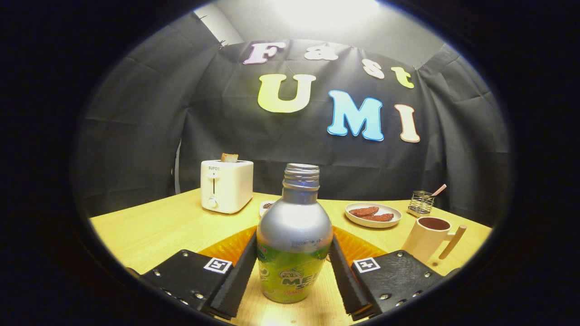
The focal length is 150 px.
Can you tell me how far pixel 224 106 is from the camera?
67.7 cm

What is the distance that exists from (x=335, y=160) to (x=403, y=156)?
430 millimetres

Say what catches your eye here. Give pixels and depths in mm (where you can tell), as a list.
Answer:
- white toaster (226, 185): 352 mm
- small dish (266, 207)
- wooden table (158, 226)
- silver bottle (293, 226): 96 mm
- wire holder (421, 203)
- cream cup (428, 235)

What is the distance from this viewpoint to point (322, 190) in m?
0.67

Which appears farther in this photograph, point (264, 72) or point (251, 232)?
point (264, 72)

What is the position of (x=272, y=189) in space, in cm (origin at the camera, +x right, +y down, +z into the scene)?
(-10.0, 11.2, 67.6)

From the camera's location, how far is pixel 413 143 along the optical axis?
0.67 m

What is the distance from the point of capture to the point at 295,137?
0.67 m

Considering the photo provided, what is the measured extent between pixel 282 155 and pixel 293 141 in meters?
0.09

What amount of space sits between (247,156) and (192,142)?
0.36 m

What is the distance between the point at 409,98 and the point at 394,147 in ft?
1.65

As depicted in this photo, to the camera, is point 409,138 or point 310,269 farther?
point 409,138

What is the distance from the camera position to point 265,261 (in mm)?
99

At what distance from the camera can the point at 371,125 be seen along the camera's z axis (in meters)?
0.67

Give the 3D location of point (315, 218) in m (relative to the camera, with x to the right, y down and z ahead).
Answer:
(0.016, 0.042, 0.104)

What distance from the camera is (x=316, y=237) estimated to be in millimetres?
95

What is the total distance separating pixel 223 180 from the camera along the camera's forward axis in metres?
0.35

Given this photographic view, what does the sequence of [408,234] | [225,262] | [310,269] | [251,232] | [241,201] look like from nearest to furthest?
[225,262], [310,269], [251,232], [408,234], [241,201]
